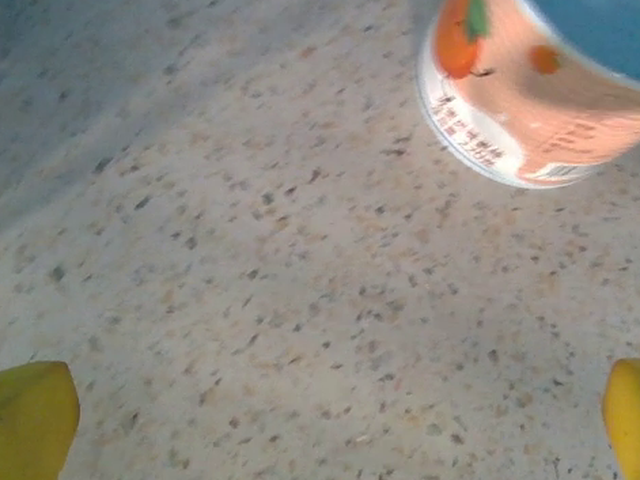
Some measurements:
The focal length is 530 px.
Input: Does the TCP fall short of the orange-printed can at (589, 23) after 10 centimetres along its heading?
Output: No.
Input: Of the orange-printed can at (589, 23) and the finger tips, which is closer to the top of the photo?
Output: The orange-printed can at (589, 23).
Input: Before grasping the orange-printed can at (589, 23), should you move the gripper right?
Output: Yes.
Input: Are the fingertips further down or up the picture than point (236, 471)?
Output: Up.
